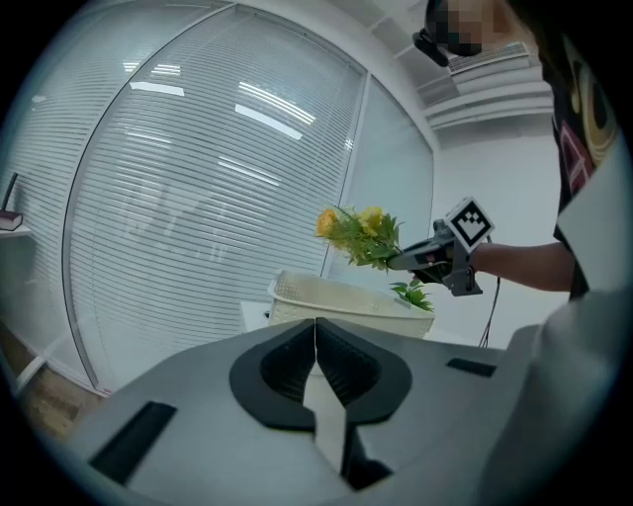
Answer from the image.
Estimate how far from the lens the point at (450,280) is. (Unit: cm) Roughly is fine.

Depth: 20 cm.

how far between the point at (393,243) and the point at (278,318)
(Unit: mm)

The distance is about 235 mm.

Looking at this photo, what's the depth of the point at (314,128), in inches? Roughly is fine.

I'd say 21 in.

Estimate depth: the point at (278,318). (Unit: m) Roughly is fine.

That's 0.20 m.

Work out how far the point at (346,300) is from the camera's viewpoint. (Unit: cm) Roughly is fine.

46 cm, roughly.

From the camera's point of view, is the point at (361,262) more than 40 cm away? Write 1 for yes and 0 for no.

0

